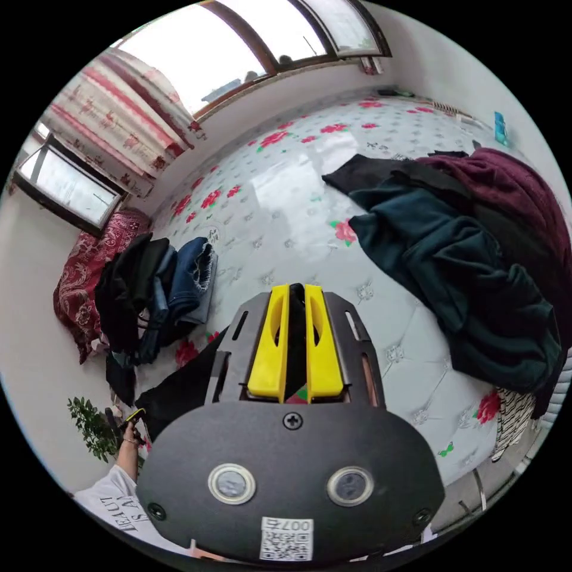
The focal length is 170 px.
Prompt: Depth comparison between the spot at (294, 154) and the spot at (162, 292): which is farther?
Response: spot at (294, 154)

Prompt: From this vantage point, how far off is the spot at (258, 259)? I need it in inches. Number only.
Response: 17.2

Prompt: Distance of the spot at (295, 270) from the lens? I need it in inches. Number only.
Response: 14.9

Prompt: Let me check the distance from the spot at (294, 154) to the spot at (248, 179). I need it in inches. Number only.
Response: 9.0

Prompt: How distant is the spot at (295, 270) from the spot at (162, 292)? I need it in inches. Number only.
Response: 12.6

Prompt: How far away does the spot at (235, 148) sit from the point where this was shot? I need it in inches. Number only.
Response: 34.7

